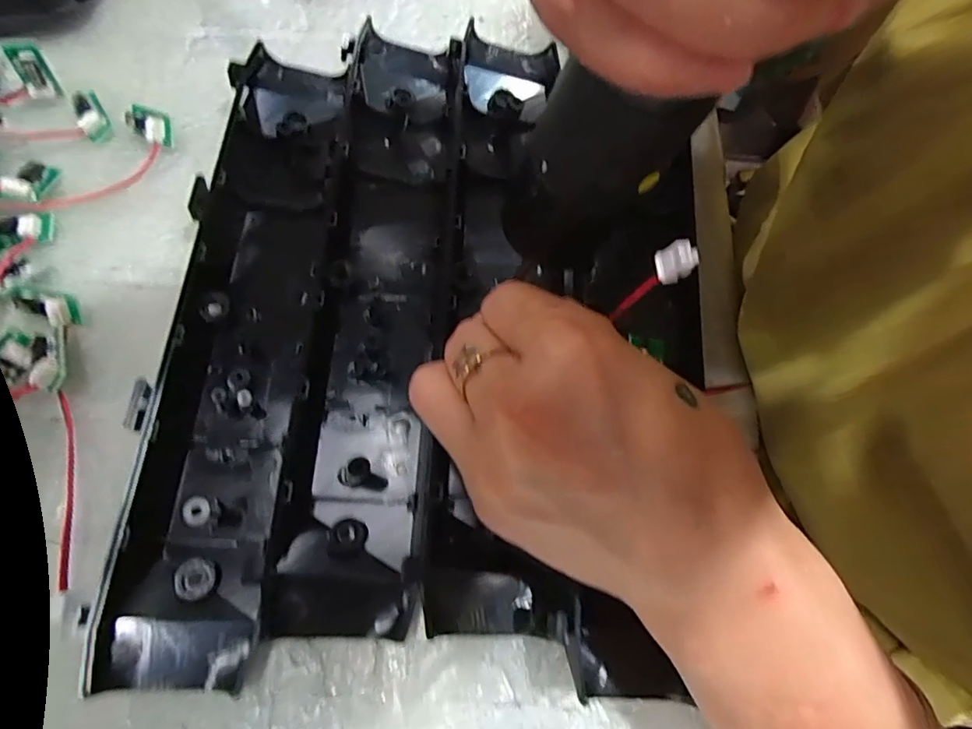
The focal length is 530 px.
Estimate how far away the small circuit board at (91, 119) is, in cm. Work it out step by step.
Opposite edges: (76, 92), (103, 140)
True span ≈ 2.8 cm
Apparent span = √((103 − 76)² + (140 − 92)²) = 55 px
Distance = focal length × true span ÷ apparent span = 530 × 2.8 ÷ 55 = 27.0 cm
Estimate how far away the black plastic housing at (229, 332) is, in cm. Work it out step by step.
Opposite edges: (303, 69), (159, 690)
True span ≈ 26.1 cm
Apparent span = √((303 − 159)² + (690 − 69)²) = 637 px
Distance = focal length × true span ÷ apparent span = 530 × 26.1 ÷ 637 = 21.7 cm
